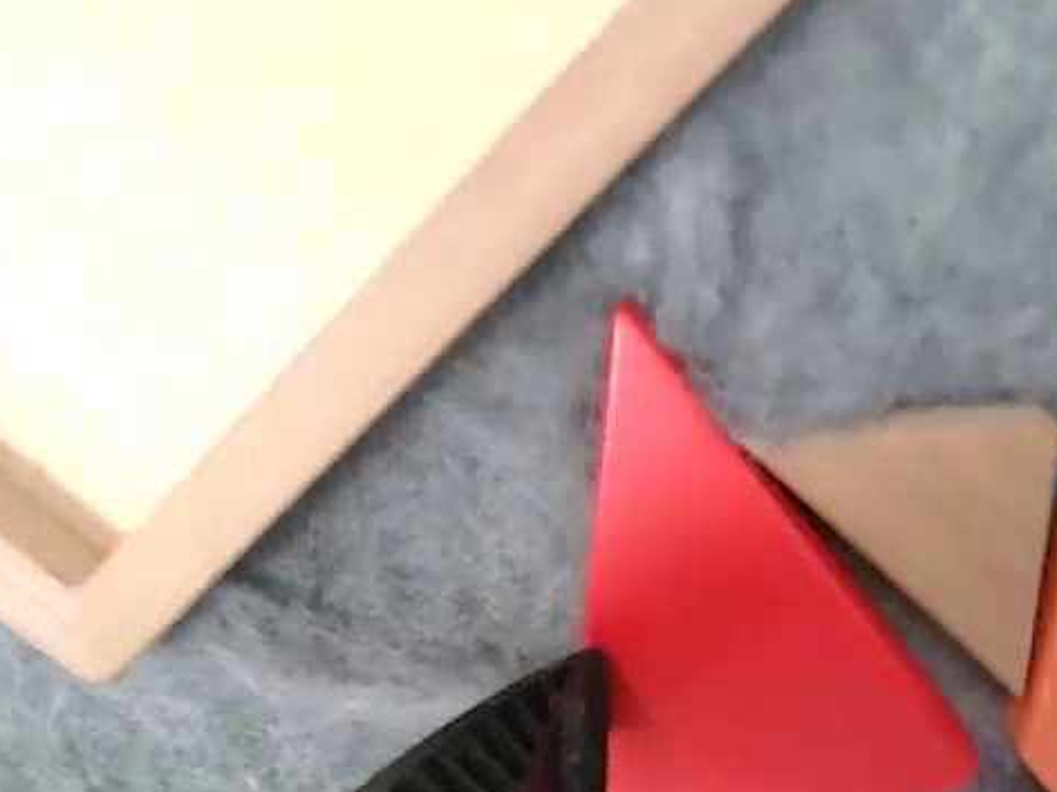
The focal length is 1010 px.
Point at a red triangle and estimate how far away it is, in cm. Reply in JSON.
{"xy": [778, 728], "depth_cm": 12.1}
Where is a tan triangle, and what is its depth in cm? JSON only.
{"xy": [941, 493], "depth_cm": 11.2}
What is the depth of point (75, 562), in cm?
11.6
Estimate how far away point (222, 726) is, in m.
0.13
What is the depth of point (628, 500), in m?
0.11
